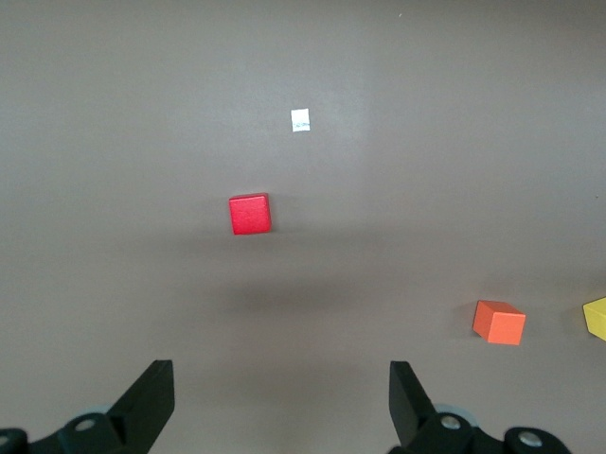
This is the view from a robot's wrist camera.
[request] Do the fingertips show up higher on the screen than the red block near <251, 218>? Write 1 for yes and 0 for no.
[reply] 0.
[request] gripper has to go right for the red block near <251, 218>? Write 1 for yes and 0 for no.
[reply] 0
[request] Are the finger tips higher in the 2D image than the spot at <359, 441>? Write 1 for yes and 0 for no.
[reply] 1.
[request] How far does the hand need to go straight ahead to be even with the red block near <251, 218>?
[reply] 33.0 centimeters from the fingertips.
